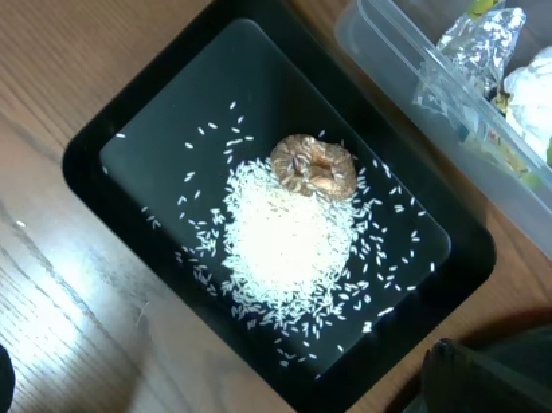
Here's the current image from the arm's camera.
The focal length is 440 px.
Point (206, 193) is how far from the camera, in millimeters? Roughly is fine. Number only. 326
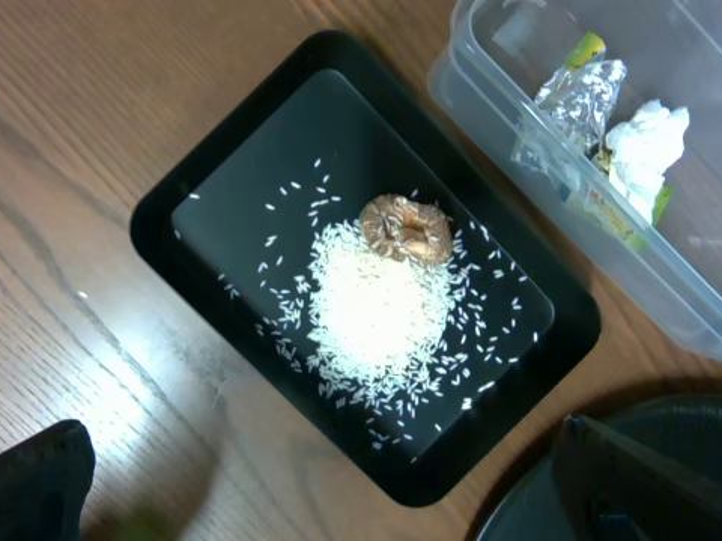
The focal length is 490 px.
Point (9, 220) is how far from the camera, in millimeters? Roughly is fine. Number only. 307
